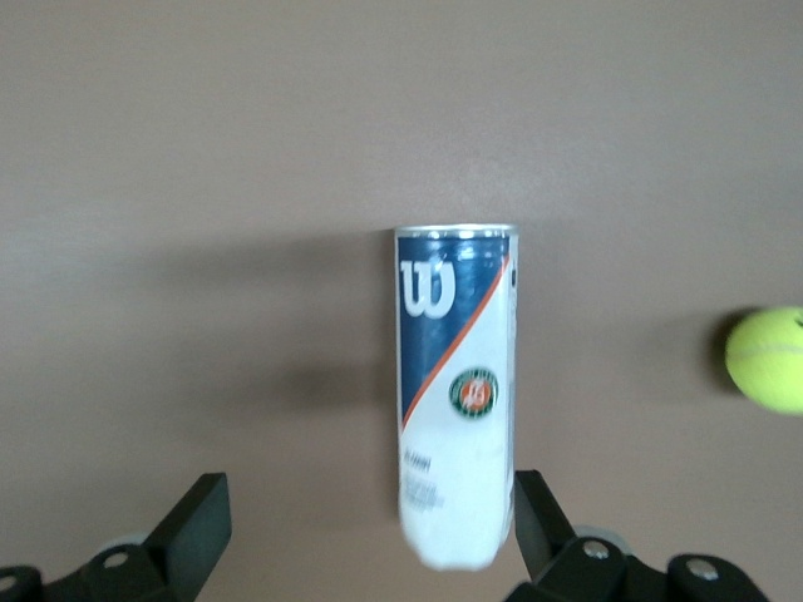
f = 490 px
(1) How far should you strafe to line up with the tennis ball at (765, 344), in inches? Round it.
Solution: Best guess: 9 in to the right.
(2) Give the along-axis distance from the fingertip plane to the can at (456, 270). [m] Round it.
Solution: Around 0.11 m to go.
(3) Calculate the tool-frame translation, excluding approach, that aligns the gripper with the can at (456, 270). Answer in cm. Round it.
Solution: Move 4 cm to the right and 7 cm up.
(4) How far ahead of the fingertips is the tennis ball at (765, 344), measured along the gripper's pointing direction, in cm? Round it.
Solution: It's 14 cm.
